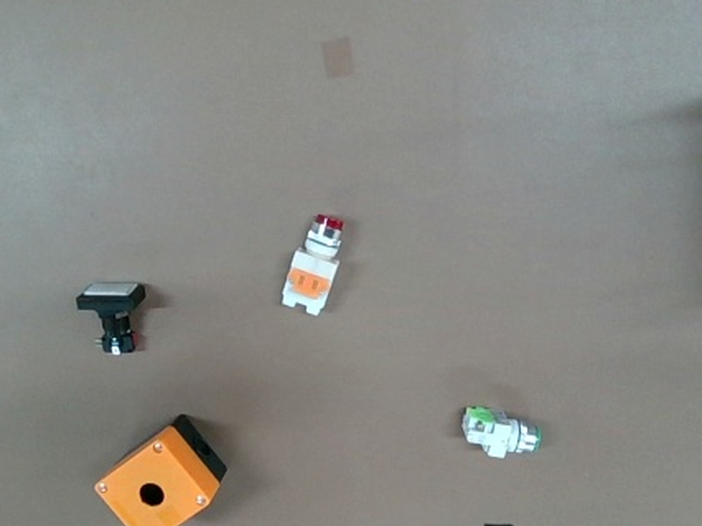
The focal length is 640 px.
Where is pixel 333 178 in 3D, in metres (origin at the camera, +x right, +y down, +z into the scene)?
(-0.015, -0.070, 0.545)

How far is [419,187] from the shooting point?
0.542m

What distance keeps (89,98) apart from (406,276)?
1.014 ft

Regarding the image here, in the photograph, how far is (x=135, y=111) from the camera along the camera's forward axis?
1.785 feet

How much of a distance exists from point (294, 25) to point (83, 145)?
20.7cm

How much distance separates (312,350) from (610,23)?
36.2 centimetres

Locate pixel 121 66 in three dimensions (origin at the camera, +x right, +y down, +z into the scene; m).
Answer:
(-0.193, -0.164, 0.539)

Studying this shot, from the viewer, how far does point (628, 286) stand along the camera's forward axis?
1.791ft

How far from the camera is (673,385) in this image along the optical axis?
55.6 centimetres

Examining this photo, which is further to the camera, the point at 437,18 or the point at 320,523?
the point at 320,523

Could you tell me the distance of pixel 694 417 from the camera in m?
0.560

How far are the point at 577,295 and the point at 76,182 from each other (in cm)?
44.4

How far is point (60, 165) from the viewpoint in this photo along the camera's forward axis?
0.554m

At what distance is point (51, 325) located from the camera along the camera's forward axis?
576 mm

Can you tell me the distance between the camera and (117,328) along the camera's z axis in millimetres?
555

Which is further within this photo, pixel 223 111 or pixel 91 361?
pixel 91 361

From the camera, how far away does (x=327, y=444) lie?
58.0 cm

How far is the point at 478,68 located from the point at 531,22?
5.3 cm

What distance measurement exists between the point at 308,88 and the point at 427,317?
0.218m

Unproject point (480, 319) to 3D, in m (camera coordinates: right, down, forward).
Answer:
(0.112, 0.049, 0.556)
